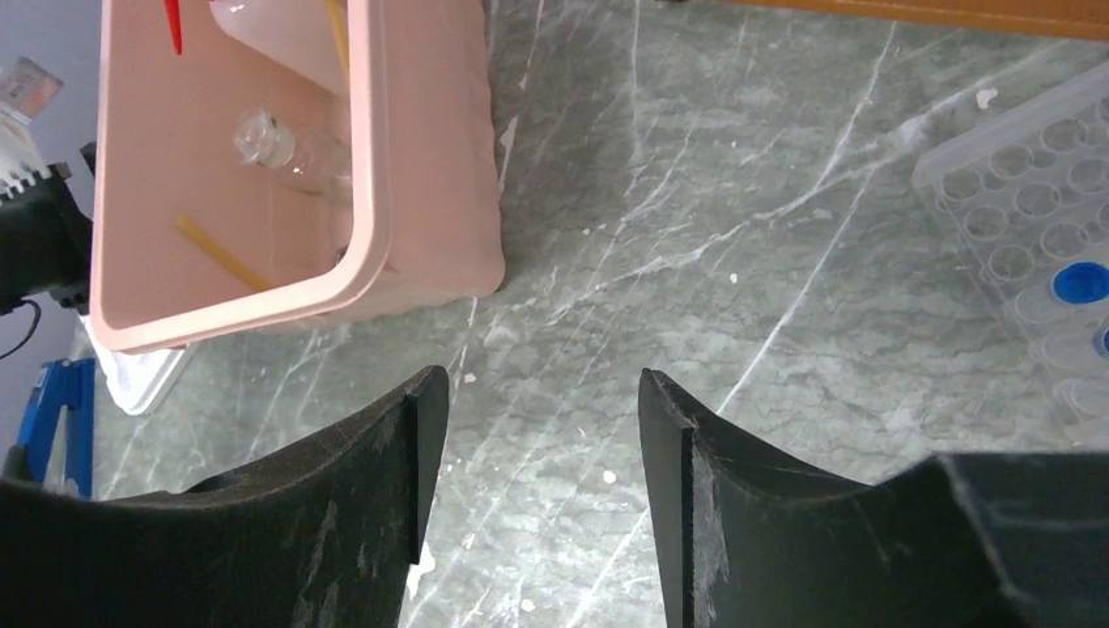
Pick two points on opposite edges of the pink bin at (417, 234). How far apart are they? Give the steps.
Actual span ≈ 22.9 cm
Edges: (98, 175), (496, 175)
Span in pixels = 496 - 98 = 398 px
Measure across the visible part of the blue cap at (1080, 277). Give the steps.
Actual span ≈ 1.3 cm
Edges: (1080, 262), (1080, 304)
Span in pixels = 304 - 262 = 42 px
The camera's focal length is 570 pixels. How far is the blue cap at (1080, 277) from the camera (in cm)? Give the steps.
Depth = focal length * actual span / span in pixels = 570 * 1.3 / 42 = 17.6 cm
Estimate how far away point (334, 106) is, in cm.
45.3
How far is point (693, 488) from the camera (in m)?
0.085
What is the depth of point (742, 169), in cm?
31.1
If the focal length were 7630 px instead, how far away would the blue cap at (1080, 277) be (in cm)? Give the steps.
Depth = focal length * actual span / span in pixels = 7630 * 1.3 / 42 = 236.2 cm
